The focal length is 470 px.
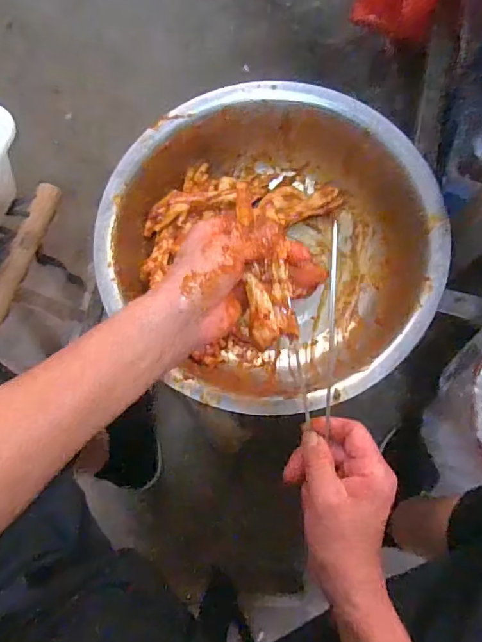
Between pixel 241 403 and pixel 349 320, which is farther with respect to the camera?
pixel 349 320

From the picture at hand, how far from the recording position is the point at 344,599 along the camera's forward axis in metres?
0.319

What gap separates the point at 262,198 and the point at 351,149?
11.7cm

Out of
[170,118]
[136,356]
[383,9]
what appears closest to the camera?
[136,356]

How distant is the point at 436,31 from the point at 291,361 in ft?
1.941

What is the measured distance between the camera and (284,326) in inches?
14.90

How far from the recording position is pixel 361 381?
1.470 feet

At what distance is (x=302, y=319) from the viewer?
1.858 feet

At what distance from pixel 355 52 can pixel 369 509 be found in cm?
90.0

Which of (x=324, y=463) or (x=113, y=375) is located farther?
(x=324, y=463)

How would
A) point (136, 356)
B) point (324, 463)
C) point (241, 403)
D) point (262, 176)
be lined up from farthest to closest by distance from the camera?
1. point (262, 176)
2. point (241, 403)
3. point (324, 463)
4. point (136, 356)

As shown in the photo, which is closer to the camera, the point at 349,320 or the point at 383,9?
the point at 349,320

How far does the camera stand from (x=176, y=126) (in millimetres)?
514

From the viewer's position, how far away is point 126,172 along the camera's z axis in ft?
1.648

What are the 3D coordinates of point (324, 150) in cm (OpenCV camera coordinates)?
(10.0, -20.3, 56.1)

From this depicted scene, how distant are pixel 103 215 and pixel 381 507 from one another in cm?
38.2

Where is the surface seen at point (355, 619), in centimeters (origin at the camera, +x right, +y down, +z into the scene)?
(7.6, 19.9, 31.4)

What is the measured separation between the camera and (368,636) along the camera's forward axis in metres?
0.308

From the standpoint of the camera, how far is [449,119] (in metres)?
0.755

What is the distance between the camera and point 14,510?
0.288m

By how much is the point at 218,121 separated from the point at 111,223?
171 mm

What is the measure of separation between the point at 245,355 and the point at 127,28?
2.548ft

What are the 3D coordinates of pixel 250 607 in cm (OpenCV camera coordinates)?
(0.9, 26.8, 44.2)
